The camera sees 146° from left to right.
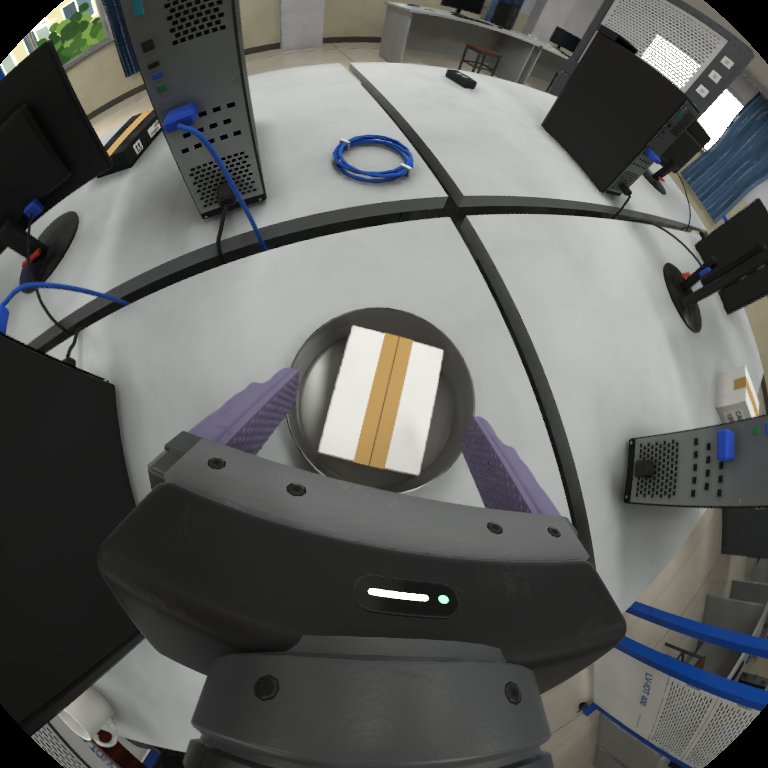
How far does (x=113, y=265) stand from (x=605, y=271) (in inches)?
33.04

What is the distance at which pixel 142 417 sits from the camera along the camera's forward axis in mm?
273

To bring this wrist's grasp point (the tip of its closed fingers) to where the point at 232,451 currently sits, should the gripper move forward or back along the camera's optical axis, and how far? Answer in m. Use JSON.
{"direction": "back", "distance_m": 0.115}

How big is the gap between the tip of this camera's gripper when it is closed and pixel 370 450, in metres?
0.078

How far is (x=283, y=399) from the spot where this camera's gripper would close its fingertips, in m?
0.062

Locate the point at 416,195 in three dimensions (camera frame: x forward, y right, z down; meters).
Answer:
(0.395, 0.049, -0.286)

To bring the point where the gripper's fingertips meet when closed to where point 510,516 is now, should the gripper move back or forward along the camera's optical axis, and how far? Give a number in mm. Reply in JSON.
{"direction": "back", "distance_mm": 111}

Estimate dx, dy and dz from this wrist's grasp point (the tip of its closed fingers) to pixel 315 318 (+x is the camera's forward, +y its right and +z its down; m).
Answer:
(0.143, -0.077, -0.090)

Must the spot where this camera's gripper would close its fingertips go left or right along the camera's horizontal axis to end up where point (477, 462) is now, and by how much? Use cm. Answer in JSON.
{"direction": "right", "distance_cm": 5.2}

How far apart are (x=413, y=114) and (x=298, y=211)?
401 mm

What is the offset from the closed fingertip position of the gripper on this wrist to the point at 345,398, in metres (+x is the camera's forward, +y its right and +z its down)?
(0.074, -0.033, -0.004)

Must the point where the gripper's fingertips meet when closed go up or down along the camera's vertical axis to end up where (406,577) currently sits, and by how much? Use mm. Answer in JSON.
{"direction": "down", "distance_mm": 19}

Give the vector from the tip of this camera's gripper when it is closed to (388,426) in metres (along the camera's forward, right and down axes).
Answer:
(0.073, 0.004, 0.020)

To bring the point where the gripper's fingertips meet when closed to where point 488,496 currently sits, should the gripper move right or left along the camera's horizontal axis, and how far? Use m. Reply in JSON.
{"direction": "right", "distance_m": 0.051}

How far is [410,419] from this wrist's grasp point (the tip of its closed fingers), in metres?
0.082

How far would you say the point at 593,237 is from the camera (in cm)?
44.7

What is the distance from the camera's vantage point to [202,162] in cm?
24.4

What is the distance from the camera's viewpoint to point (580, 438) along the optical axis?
0.342 meters

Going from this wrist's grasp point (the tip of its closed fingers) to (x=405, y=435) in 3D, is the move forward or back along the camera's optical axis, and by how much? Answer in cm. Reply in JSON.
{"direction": "forward", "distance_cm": 7.3}

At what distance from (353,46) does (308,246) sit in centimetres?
437.7
